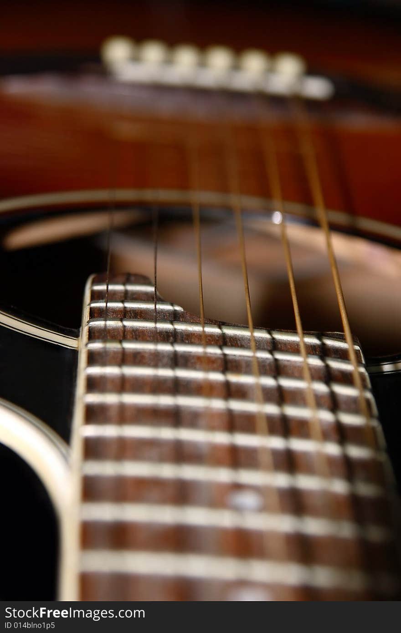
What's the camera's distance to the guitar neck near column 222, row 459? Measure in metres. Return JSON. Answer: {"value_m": 0.167}
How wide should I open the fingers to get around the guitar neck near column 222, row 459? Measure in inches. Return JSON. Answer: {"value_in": 2.3}
